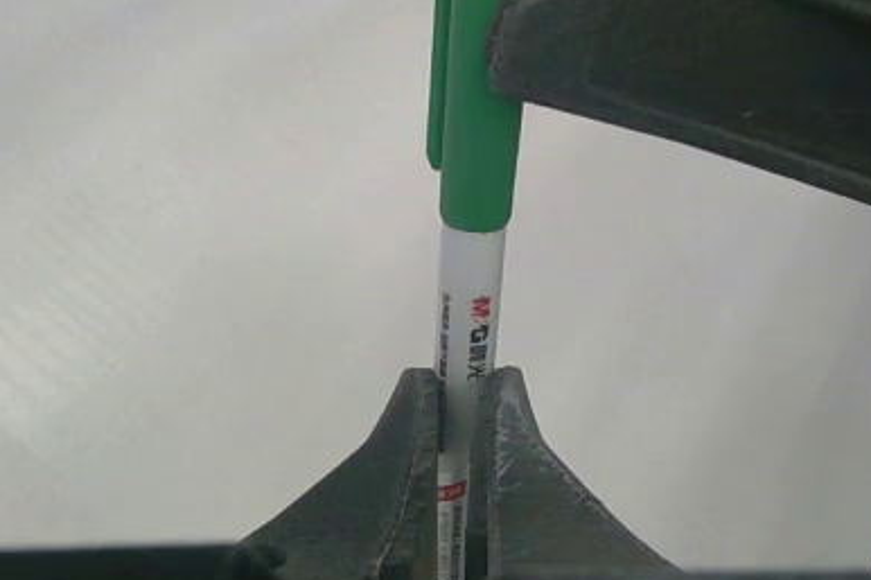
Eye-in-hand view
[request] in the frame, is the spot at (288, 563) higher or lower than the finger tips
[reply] lower
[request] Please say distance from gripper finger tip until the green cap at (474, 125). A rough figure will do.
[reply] 5 cm
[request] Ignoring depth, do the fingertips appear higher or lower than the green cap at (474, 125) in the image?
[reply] lower
